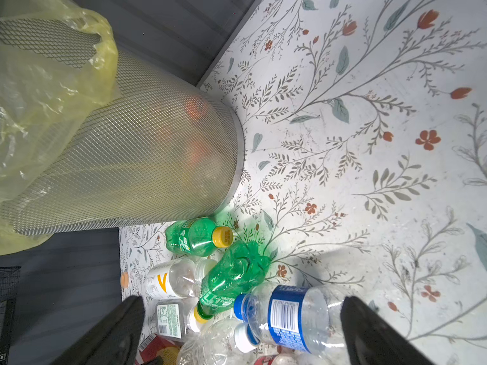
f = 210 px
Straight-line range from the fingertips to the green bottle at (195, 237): 26.7 centimetres.
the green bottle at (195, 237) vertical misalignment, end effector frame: 13.9 centimetres down.
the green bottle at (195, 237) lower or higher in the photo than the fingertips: Higher.
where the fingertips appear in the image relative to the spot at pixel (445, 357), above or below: Above.
